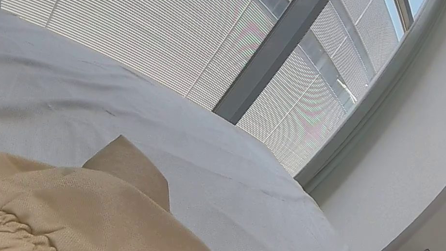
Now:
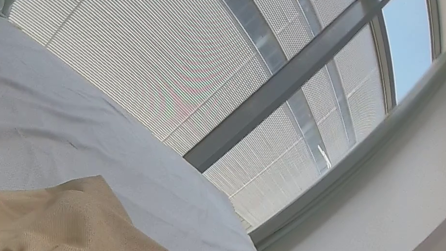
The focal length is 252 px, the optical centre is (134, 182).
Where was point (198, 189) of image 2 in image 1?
[239, 142]
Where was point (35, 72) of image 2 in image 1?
[45, 49]
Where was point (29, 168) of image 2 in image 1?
[73, 142]
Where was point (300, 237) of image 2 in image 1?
[344, 174]
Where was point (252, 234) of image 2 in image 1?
[297, 179]
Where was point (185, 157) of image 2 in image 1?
[214, 112]
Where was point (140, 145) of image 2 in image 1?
[171, 105]
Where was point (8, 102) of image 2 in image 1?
[27, 79]
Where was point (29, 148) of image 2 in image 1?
[66, 121]
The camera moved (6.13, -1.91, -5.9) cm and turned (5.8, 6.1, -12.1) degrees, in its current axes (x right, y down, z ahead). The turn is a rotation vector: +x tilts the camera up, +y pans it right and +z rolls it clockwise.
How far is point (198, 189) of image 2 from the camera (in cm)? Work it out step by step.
Match in image 1: (239, 142)
Lens distortion: too large to triangulate
Depth ≈ 116.7 cm
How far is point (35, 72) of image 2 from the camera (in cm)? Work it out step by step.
Match in image 1: (45, 49)
Lens distortion: too large to triangulate
Depth ≈ 66.2 cm
